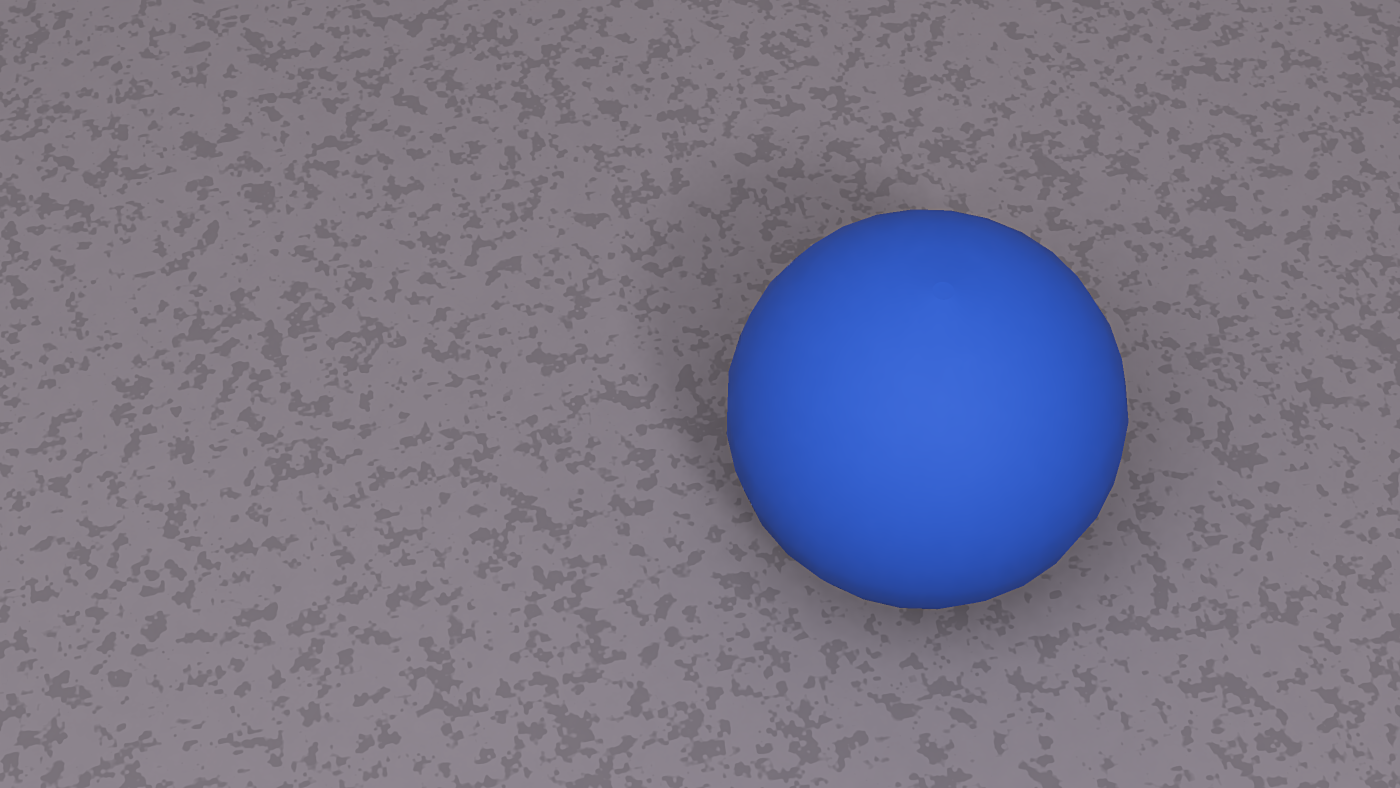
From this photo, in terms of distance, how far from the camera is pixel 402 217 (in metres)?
0.395

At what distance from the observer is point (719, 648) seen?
351 mm

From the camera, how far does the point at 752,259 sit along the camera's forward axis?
1.281ft

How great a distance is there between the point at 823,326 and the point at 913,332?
0.042 feet

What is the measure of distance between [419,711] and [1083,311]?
110mm

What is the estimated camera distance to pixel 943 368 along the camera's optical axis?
312 mm

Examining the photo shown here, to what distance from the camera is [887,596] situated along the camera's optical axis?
1.086 ft

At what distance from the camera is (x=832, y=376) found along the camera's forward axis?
12.46 inches

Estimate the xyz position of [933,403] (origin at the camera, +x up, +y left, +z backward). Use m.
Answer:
(-0.001, -0.030, -0.312)

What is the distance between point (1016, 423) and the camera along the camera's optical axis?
313mm

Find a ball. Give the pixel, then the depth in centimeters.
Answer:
(926, 409), 31.2 centimeters

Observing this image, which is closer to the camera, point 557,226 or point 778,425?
point 778,425

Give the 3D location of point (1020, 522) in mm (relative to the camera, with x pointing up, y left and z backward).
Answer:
(-17, -43, -319)

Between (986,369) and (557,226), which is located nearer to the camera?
(986,369)

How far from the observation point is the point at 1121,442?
1.086 feet

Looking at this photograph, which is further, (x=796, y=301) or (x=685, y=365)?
(x=685, y=365)

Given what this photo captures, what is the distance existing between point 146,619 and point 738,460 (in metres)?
0.092

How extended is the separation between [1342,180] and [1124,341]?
0.170 ft
